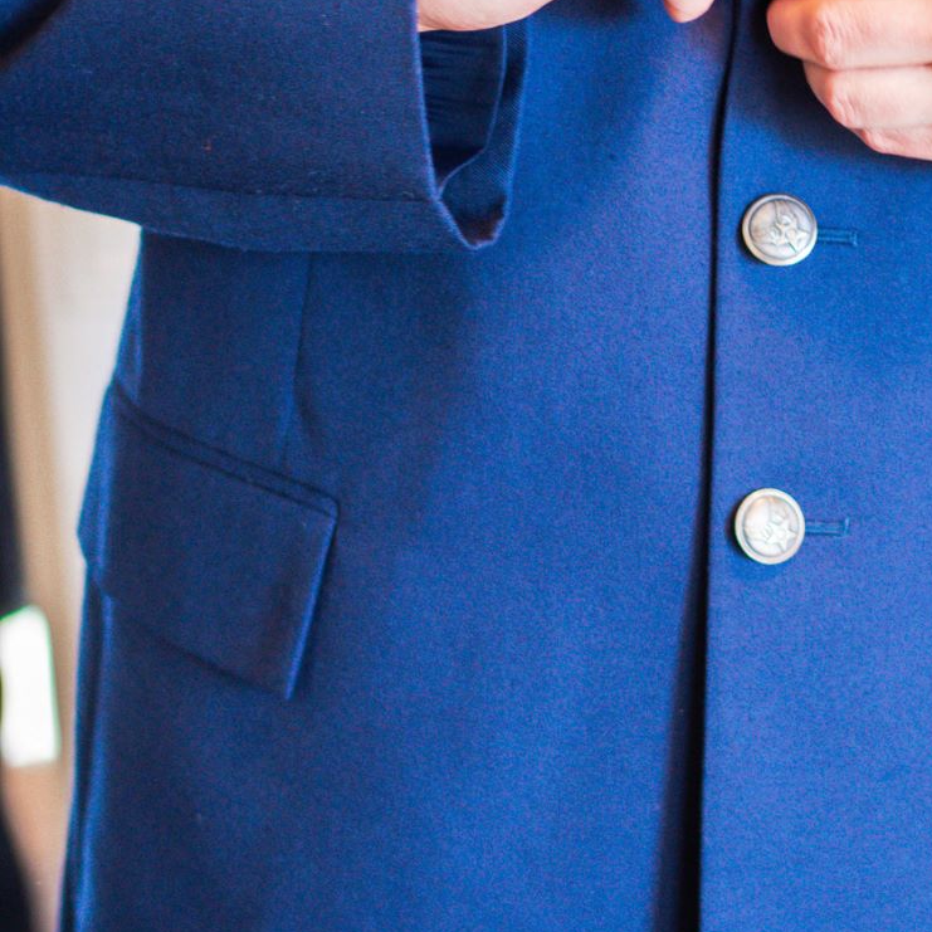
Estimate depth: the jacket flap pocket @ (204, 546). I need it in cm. 118.0 centimetres.
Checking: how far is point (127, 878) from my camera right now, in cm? 121.7 centimetres.
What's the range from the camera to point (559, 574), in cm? 115.3 centimetres.
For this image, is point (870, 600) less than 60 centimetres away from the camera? No.
